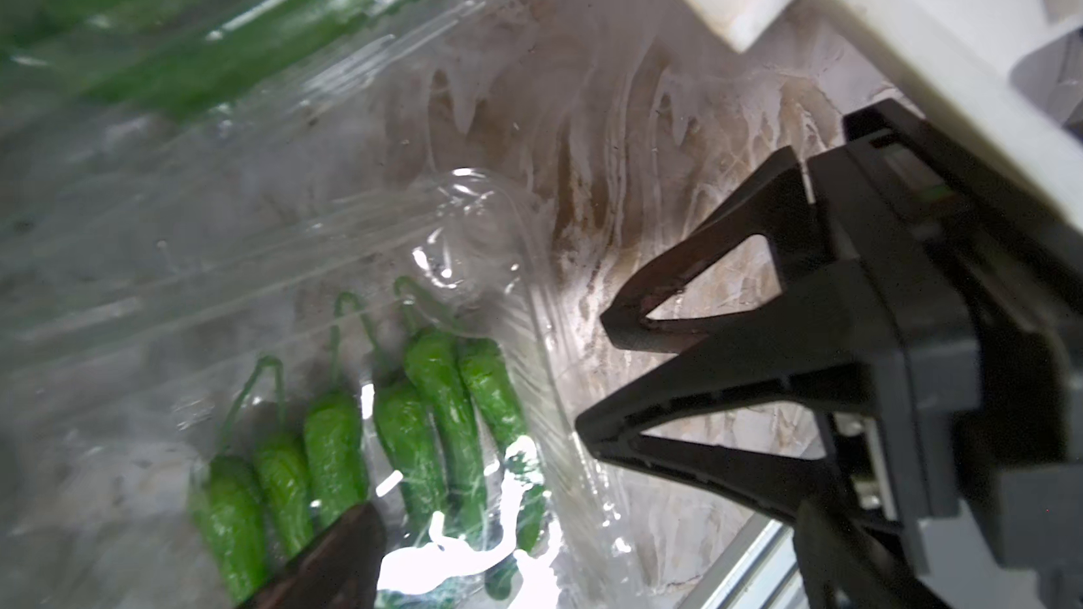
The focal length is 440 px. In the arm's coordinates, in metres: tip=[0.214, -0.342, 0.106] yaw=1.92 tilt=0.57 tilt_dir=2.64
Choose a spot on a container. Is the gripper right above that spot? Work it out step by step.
Container: at (109, 382)
Where the gripper would land: (505, 399)
Error right in the picture ≈ -0.113 m
Error up in the picture ≈ 0.018 m
Picture right, in the arm's axes = (cos(yaw), sin(yaw)) = (cos(1.92), sin(1.92)) = (-0.342, 0.940)
Picture up, in the arm's axes = (-sin(yaw), cos(yaw)) = (-0.940, -0.342)
Move = error right × picture right + error up × picture up = -0.113 × (-0.342, 0.940) + 0.018 × (-0.940, -0.342) = (0.022, -0.112) m
New position = tip + move = (0.214, -0.342) + (0.022, -0.112) = (0.236, -0.454) m
Distance to move = √(0.022² + (-0.112)²) = 0.114 m
Lined up (within 0.02 m)? 0.114 ≥ 0.02, so no
